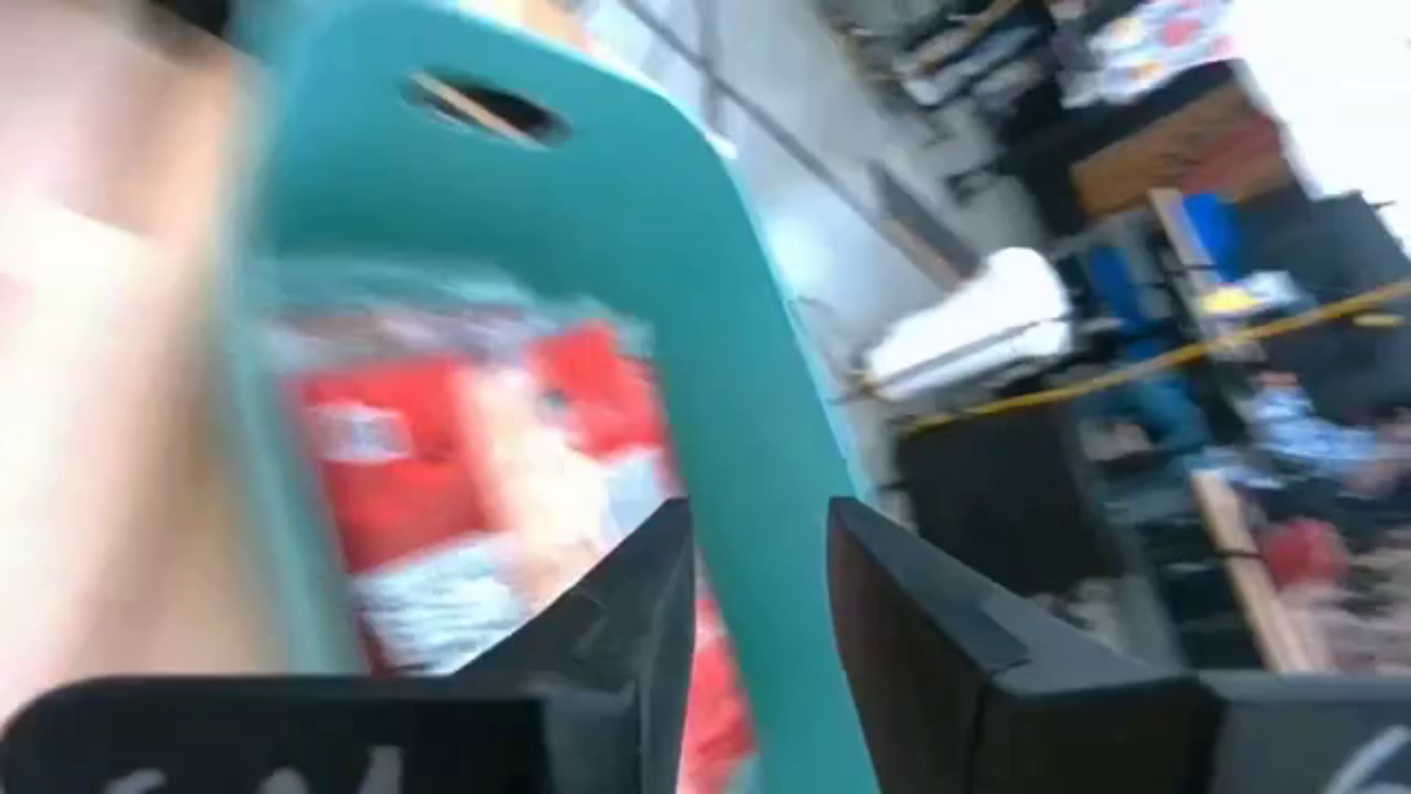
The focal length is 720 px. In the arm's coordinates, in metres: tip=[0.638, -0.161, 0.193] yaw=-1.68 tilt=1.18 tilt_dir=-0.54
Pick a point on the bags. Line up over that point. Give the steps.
Bags: at (477, 497)
Going straight down, the gripper lands at: (287, 722)
Gap right in the picture ≈ 0.005 m
Gap up in the picture ≈ 0.048 m
Picture right, in the arm's axes = (cos(yaw), sin(yaw)) = (cos(-1.68), sin(-1.68)) = (-0.109, -0.994)
Picture up, in the arm's axes = (-sin(yaw), cos(yaw)) = (0.994, -0.109)
Move = gap right · picture right + gap up · picture up = 0.005 · (-0.109, -0.994) + 0.048 · (0.994, -0.109) = (0.047, -0.010) m
New position = tip + move = (0.638, -0.161) + (0.047, -0.010) = (0.685, -0.171) m
Length of the move = √(0.047² + (-0.010)²) = 0.048 m
Already lined up (within 0.02 m)? 0.048 ≥ 0.02, so no
